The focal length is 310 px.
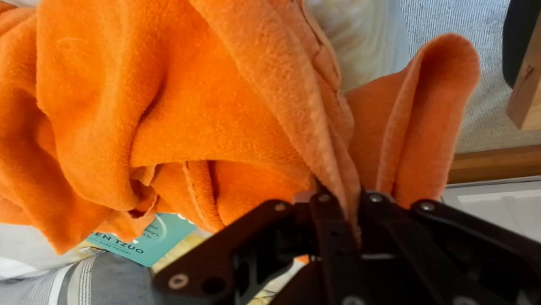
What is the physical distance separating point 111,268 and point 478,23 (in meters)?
1.271

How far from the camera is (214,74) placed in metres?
0.166

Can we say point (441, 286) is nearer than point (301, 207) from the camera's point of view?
Yes

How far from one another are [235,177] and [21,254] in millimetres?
668

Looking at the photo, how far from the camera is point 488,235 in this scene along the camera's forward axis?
103 millimetres

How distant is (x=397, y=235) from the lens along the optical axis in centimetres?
9.6

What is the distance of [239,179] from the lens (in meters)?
0.188

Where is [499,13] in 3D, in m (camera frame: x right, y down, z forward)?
(0.735, -0.453, 1.010)

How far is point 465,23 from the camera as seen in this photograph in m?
1.048

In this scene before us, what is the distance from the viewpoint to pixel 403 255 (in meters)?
0.088

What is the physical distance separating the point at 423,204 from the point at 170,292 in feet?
0.314

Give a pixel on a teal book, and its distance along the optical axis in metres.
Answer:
(160,237), 0.499 metres

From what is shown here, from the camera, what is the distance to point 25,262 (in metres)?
0.636

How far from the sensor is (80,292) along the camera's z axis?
0.564 metres

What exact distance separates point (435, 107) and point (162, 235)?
44.6 cm

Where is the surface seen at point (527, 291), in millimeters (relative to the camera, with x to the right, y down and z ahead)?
(73, 40, 90)

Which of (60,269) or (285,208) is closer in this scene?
(285,208)

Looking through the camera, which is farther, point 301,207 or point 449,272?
point 301,207

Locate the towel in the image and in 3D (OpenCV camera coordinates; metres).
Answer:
[190,92], at (-0.045, -0.033, 0.172)
